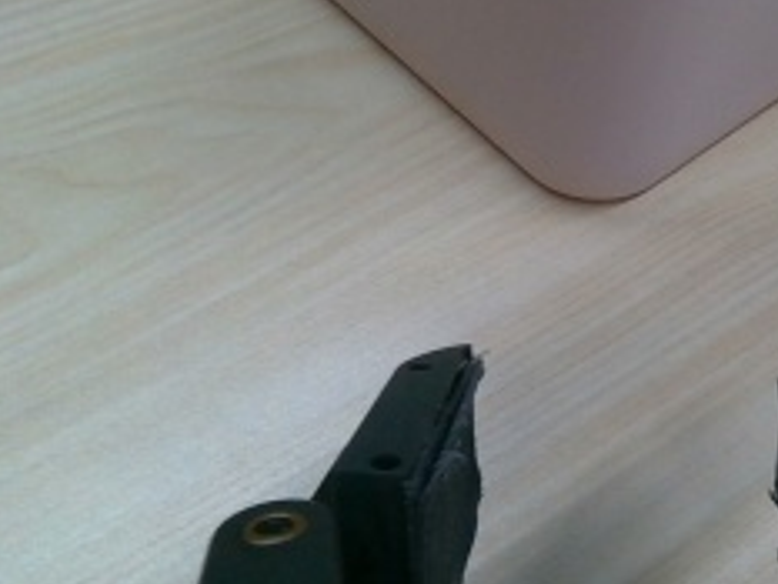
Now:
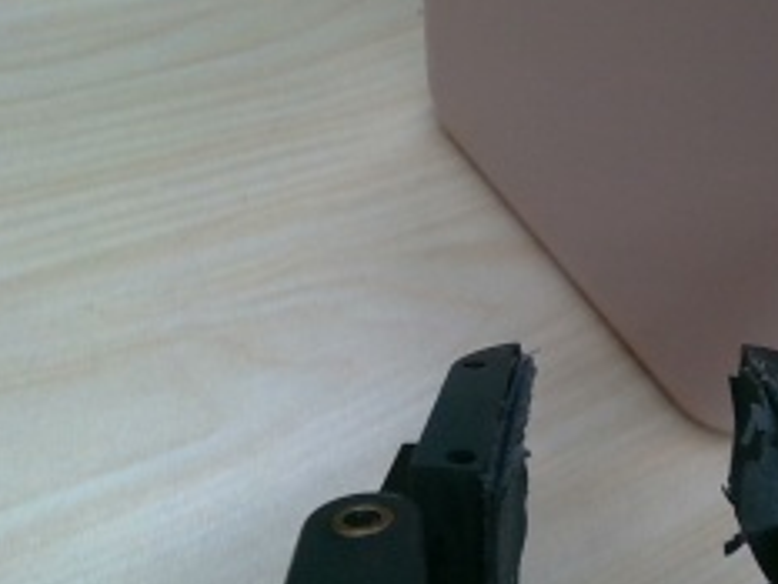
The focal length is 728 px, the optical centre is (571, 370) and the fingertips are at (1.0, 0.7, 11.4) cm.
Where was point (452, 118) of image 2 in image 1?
out of view
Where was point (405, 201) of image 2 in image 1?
[235, 21]
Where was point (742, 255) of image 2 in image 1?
out of view
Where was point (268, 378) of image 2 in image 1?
[88, 200]
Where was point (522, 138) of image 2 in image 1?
out of view
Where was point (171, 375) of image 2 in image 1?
out of view
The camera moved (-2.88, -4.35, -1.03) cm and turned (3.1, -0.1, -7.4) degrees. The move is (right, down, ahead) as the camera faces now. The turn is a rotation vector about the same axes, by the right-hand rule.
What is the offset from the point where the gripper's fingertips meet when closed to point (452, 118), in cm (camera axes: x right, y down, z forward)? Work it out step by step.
In image 1: out of view, so can't triangulate
Depth ≈ 20.0 cm
Right of the camera = (x - centre x) * depth / focal length = (452 - 571) * 20.0 / 728 = -3.3 cm
Down from the camera = (y - centre y) * depth / focal length = (118 - 370) * 20.0 / 728 = -6.9 cm
From the fingertips = (right, down, depth) - fingertips = (-3.3, -6.9, 20.0) - (1.0, 0.7, 11.4) = (-4.3, -7.6, 8.6) cm
Between the fingers? no
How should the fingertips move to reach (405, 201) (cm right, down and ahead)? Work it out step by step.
In image 1: (235, 21)
Lens distortion: small
Without the rotation = (235, 21) rotated by (-3.1, 0.1, 7.4) degrees = (289, 30)
Disparity in y = 30 - 201 = -171 px
Pixels from centre = 30 - 370 = -340 px
Depth = (focal length * move down - pixels from centre * move ahead) / disparity = (728 * (-4.35) - (-340) * (-1.03)) / (-171) = (-3166.8 - 350.2) / (-171) = -3517 / (-171) = 20.6 cm
Right of the camera = (x - centre x) * depth / focal length = (405 - 571) * 20.6 / 728 = -4.7 cm
Down from the camera = (y - centre y) * depth / focal length = (201 - 370) * 20.6 / 728 = -4.8 cm
From the fingertips = (right, down, depth) - fingertips = (-4.7, -4.8, 20.6) - (1.0, 0.7, 11.4) = (-5.7, -5.5, 9.2) cm
Between the fingers? no
